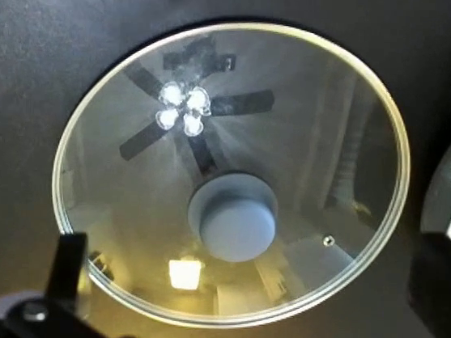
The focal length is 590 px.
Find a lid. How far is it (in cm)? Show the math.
Pixel: (232, 162)
Endpoints: (53, 174), (408, 174)
Span in pixels = 408 - 53 = 355 px
Physical span: about 26.3 cm
Distance = focal length * physical span / span in pixels = 590 * 26.3 / 355 = 43.7 cm
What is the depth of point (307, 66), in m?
0.399
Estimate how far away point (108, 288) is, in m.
0.498
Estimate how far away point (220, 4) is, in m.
0.380
